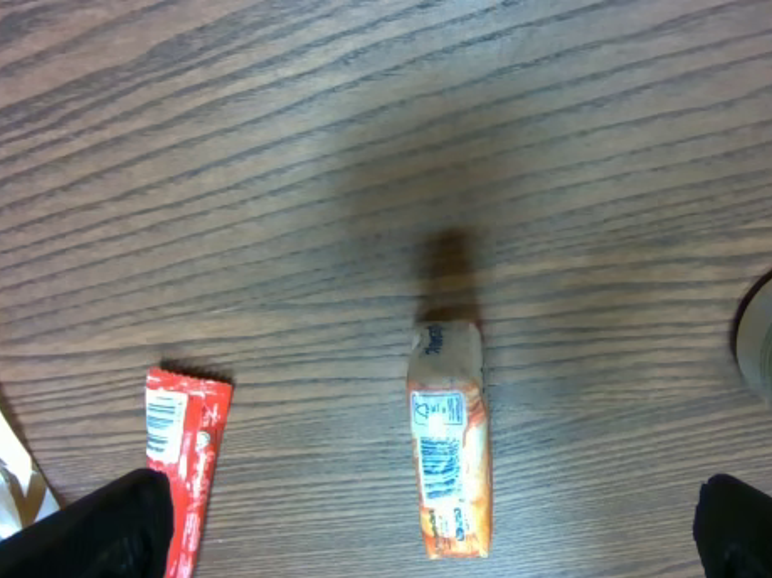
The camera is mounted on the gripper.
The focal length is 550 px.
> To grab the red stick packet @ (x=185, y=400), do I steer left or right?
left
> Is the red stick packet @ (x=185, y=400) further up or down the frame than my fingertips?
up
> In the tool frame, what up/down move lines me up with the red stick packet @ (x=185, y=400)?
6.1 cm down
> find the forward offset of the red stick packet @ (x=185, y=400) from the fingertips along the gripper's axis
about 11.7 cm
